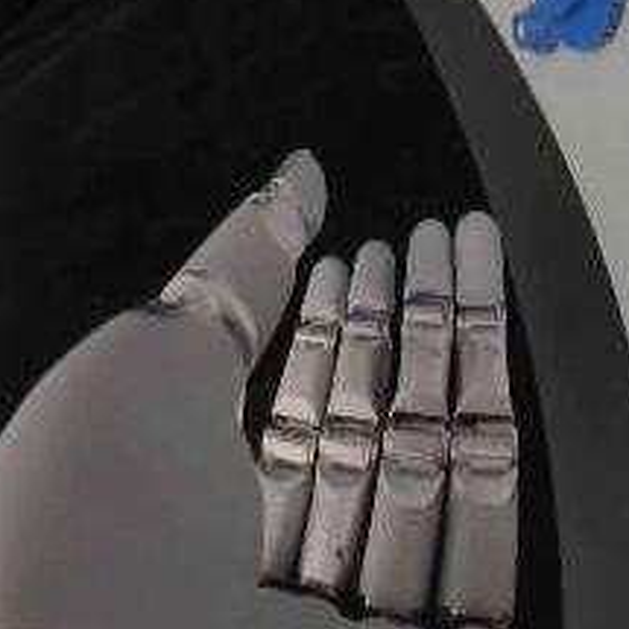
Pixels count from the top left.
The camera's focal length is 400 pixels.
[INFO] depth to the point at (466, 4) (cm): 27.5
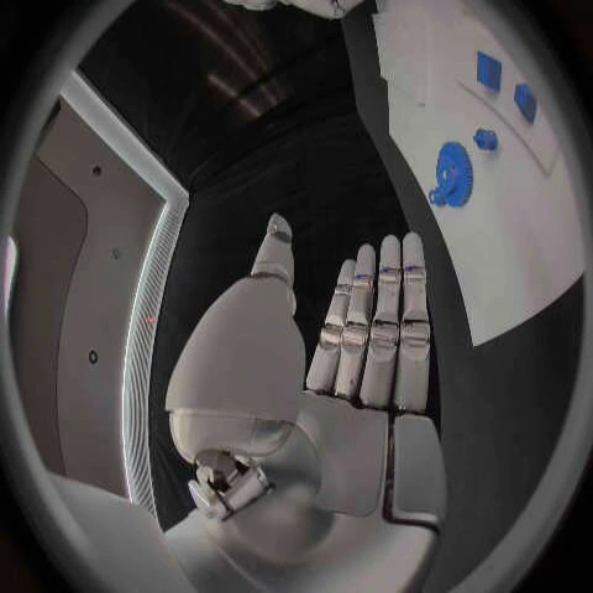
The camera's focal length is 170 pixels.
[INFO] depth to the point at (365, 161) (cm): 74.5
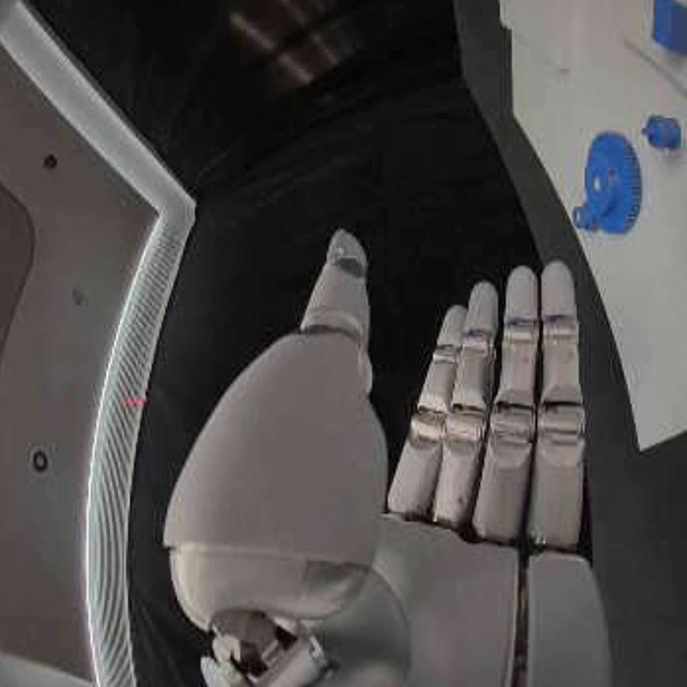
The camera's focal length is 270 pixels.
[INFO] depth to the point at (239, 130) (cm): 121.6
